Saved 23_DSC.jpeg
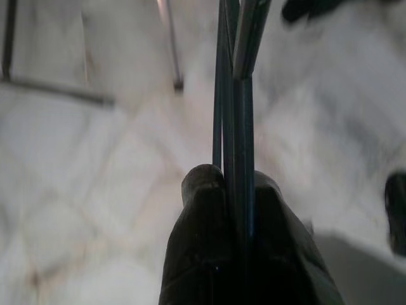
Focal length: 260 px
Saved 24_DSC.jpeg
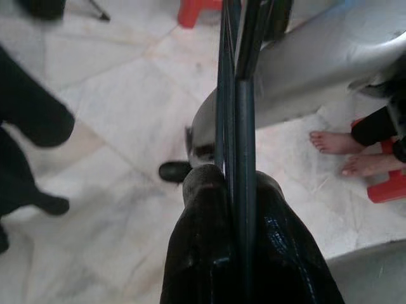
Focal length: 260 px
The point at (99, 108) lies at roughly 80.6 centimetres from the camera.
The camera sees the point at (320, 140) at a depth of 95.9 centimetres.
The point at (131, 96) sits 84.2 centimetres from the camera.
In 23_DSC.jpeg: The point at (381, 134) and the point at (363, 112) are 6.4 centimetres apart.
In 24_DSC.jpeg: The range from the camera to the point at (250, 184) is 6.5 centimetres.
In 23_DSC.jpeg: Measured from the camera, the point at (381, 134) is 59.7 centimetres away.
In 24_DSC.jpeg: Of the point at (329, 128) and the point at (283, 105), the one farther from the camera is the point at (329, 128).
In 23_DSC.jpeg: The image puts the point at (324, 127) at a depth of 61.7 centimetres.
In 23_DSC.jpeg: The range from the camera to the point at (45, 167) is 77.0 centimetres.
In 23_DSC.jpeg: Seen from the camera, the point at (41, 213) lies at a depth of 75.0 centimetres.
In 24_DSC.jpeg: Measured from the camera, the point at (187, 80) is 90.7 centimetres away.
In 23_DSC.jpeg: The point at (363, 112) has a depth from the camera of 60.7 centimetres.
